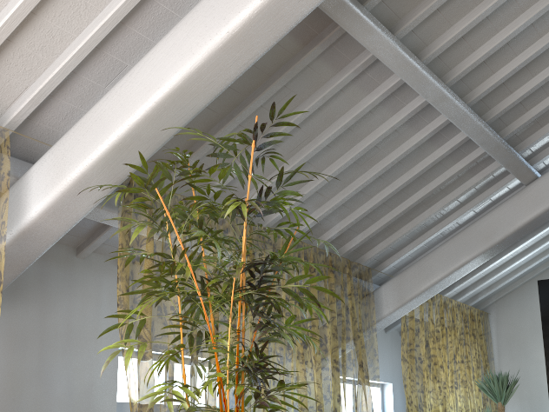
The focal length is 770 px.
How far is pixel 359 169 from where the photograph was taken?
6366 mm

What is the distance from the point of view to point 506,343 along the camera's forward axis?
10.2m

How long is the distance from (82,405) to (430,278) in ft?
11.9

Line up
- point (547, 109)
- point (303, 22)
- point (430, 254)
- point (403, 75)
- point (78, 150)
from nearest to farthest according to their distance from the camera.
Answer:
point (78, 150) → point (303, 22) → point (403, 75) → point (547, 109) → point (430, 254)

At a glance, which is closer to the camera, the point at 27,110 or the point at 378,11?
the point at 27,110

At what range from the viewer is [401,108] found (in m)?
5.88

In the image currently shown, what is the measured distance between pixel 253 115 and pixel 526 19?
204cm

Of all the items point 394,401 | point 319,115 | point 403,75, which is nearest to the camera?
point 403,75

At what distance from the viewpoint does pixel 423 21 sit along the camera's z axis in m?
5.16

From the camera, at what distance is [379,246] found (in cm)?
765

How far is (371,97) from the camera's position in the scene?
5557 mm

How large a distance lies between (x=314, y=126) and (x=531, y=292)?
5.79 meters

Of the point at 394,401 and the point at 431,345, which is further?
the point at 431,345

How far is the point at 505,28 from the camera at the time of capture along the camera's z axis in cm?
558

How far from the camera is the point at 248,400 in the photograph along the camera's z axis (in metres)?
3.92

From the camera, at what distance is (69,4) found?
394 centimetres

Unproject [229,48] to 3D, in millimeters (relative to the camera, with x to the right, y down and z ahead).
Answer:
(-219, -767, 3800)

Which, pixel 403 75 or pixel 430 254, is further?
pixel 430 254

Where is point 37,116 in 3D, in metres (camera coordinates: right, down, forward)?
(-1.37, -0.52, 4.46)

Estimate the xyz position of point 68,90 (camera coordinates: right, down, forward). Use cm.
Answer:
(-118, -65, 440)

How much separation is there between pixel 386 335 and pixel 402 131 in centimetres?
425

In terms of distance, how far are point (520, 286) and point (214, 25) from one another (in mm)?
7692

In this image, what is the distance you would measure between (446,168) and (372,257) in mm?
1274
